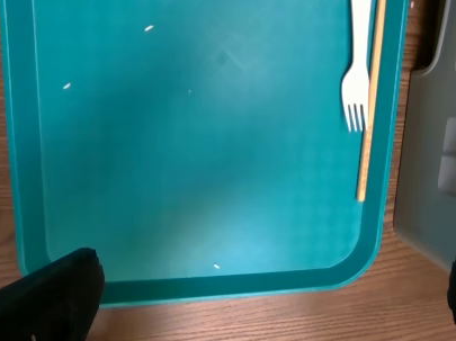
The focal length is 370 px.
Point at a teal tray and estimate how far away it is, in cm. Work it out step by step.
Location: (184, 149)
Endpoints: (8, 120), (394, 120)
Size in the image = 394 - 8 = 386 px
Real size: about 30.2 cm
Distance from the camera = focal length * real size / size in the image = 370 * 30.2 / 386 = 28.9 cm
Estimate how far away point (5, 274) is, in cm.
29.3
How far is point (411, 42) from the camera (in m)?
0.33
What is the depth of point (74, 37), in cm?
26.8
